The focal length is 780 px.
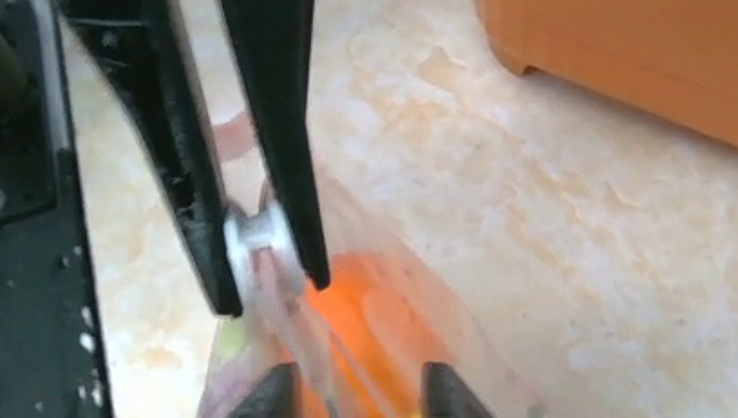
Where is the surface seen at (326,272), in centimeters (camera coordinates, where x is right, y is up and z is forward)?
(-0.7, -1.1, 12.9)

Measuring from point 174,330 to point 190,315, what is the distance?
0.040 ft

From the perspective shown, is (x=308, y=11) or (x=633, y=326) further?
(x=633, y=326)

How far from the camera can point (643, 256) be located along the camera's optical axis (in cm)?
43.3

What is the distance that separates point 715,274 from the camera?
423 mm

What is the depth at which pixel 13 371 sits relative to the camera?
43.1 cm

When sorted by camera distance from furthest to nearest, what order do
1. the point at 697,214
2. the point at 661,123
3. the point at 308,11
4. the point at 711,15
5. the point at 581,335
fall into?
the point at 661,123 → the point at 697,214 → the point at 581,335 → the point at 711,15 → the point at 308,11

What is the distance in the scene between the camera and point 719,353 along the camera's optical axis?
398 millimetres

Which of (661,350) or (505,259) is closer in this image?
(661,350)

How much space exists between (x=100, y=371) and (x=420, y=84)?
266 mm

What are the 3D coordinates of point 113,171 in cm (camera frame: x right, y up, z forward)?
(-16.4, 2.4, 50.9)

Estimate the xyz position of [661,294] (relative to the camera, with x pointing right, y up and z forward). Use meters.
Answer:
(0.159, -0.046, 0.419)

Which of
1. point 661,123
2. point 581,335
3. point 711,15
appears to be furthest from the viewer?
point 661,123

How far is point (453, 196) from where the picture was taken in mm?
469

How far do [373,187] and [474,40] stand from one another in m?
0.134

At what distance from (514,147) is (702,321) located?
0.495 feet

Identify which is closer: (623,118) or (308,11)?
(308,11)

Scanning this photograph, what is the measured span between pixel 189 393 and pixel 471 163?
0.213 metres

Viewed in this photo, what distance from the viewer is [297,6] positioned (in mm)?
101

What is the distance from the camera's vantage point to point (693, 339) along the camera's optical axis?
40.3cm

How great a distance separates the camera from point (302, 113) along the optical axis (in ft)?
0.366

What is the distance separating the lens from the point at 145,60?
0.330ft
